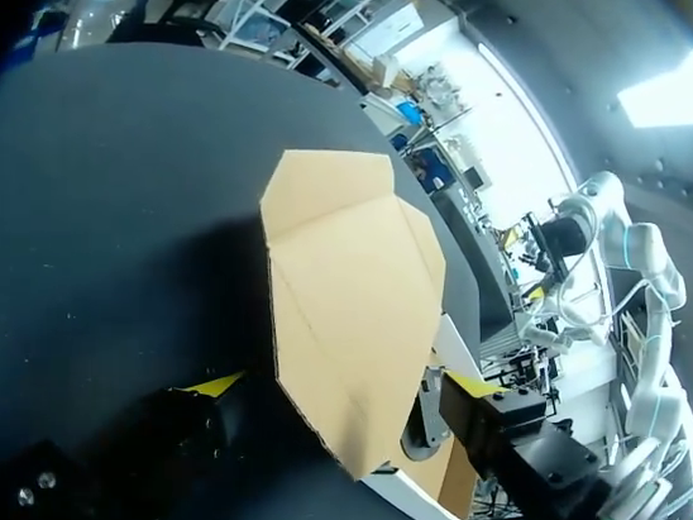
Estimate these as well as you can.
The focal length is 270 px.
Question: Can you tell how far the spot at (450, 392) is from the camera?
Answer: 9.7 centimetres.

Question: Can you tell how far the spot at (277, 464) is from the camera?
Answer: 11.4 centimetres.

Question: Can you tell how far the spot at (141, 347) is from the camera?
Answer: 9.6 centimetres.

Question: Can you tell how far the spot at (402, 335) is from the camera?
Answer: 18.1 centimetres.

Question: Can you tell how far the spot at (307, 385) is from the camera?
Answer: 10.1 centimetres.

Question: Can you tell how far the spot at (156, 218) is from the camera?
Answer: 13.3 centimetres.

